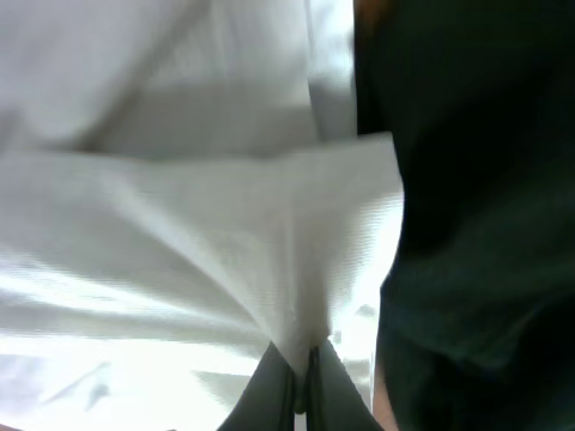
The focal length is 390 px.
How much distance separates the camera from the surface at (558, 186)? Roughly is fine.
Around 9 cm.

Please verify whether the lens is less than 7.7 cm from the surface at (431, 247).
No.

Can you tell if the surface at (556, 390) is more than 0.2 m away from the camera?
No.

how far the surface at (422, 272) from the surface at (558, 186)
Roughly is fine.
Around 4 cm.

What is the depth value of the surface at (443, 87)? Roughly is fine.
Around 9 cm.

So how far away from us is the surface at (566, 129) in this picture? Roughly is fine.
Around 9 cm.

